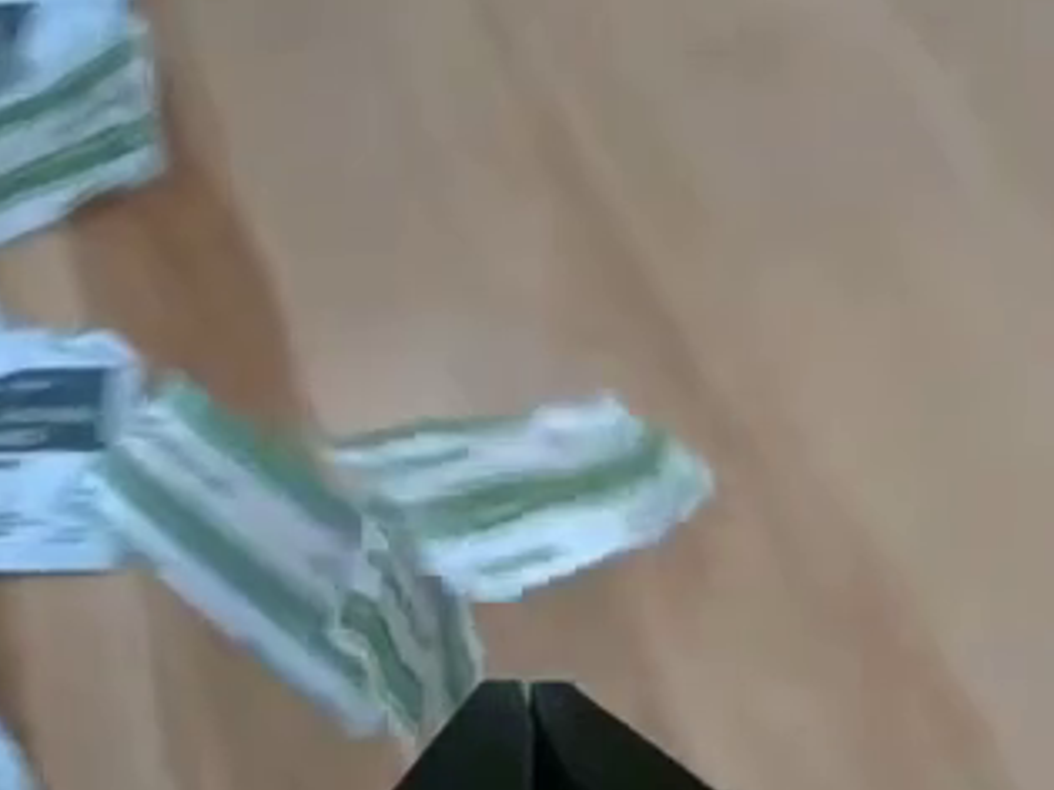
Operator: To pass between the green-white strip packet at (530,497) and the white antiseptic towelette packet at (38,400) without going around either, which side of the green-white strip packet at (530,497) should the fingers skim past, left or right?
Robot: Left
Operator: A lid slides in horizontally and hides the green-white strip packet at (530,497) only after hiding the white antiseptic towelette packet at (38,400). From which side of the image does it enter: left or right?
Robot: Left
